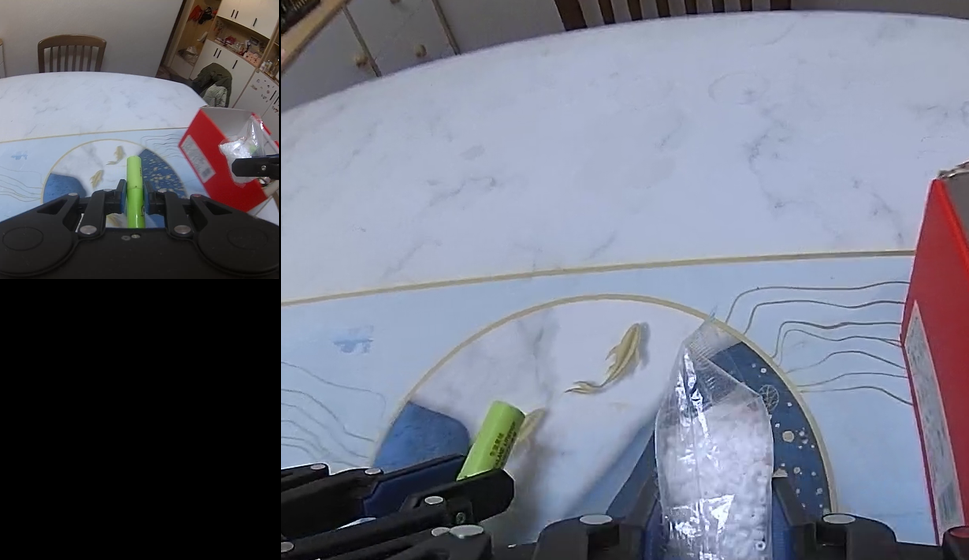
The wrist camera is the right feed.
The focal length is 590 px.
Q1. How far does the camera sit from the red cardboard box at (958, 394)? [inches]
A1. 7.0 in.

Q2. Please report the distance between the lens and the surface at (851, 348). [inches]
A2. 10.9 in.

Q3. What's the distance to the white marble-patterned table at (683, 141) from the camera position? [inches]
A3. 15.8 in.

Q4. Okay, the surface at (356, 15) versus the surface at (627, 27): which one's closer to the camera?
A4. The surface at (627, 27).

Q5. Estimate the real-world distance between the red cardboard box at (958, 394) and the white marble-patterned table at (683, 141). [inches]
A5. 10.7 in.

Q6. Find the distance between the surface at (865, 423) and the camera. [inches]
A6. 9.8 in.

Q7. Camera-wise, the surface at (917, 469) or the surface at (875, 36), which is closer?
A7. The surface at (917, 469).

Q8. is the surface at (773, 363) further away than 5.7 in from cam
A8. Yes.

